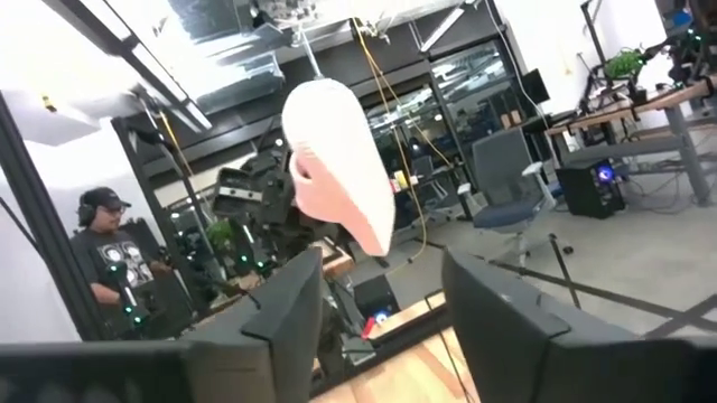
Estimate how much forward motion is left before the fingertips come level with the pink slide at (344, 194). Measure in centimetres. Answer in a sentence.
The axial distance from the jaws to the pink slide at (344, 194) is 19.0 centimetres.
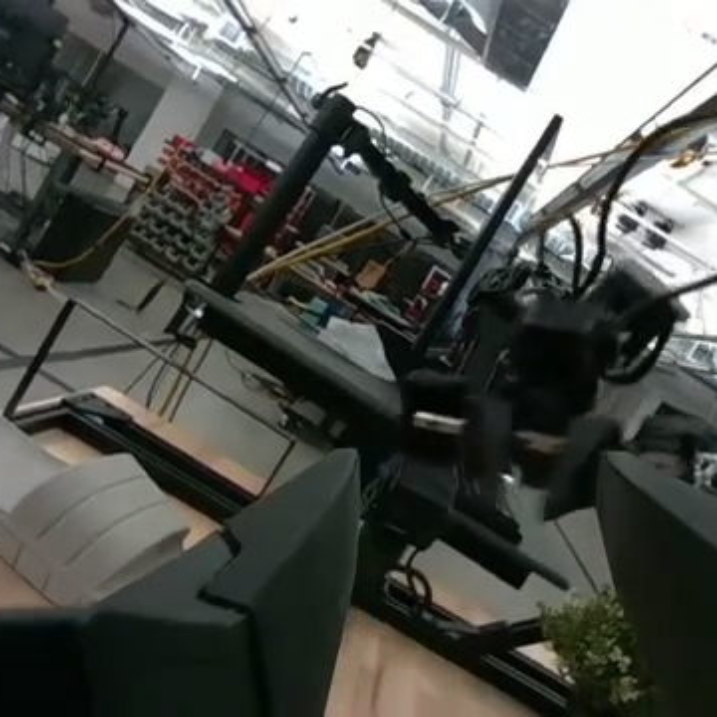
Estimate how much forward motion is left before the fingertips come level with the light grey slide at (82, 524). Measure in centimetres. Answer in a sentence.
The axial distance from the jaws to the light grey slide at (82, 524) is 24.3 centimetres.
